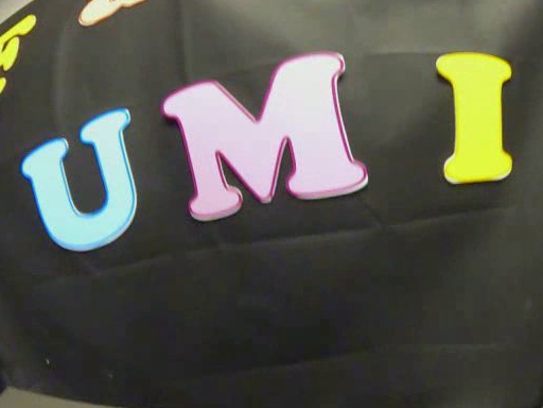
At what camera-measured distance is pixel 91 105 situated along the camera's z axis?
677 mm

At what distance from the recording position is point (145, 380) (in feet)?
2.611

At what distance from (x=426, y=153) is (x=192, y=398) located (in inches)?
35.11

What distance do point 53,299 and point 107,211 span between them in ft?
1.147

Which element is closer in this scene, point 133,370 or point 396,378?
point 396,378

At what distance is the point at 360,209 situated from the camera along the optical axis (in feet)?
2.087

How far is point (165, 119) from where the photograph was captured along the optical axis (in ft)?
2.179

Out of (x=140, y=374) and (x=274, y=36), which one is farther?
(x=140, y=374)

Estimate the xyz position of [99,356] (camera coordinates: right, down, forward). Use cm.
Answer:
(-50.9, 43.6, 80.1)

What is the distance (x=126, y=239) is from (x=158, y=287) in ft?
0.463

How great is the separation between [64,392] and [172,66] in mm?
1135

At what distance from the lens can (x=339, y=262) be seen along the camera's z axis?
0.659 meters

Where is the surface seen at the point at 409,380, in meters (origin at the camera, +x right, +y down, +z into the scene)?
(0.325, 0.481, 0.683)

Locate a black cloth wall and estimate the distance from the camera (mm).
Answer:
[337, 309], 678 mm

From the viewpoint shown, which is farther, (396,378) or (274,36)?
(396,378)

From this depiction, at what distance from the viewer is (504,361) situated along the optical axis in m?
0.638

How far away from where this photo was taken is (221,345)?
73.9cm

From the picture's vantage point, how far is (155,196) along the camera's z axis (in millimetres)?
696
